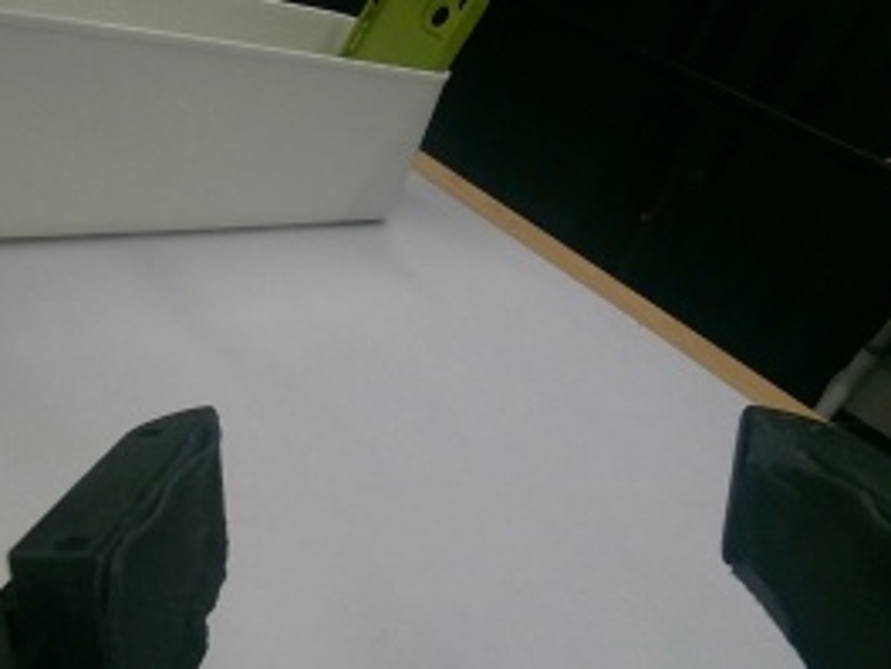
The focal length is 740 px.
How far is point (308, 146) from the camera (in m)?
0.376
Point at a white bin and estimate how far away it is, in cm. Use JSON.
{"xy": [65, 116], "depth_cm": 28.9}
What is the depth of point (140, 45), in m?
0.288
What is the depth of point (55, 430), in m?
0.238
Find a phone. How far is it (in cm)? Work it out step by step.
Position in the image: (399, 38)
Edge pixels: (349, 35), (467, 35)
Apparent span = 467 − 349 = 118 px
Physical span ≈ 6.9 cm
Distance from the camera = focal length × physical span / apparent span = 740 × 6.9 / 118 = 43.3 cm
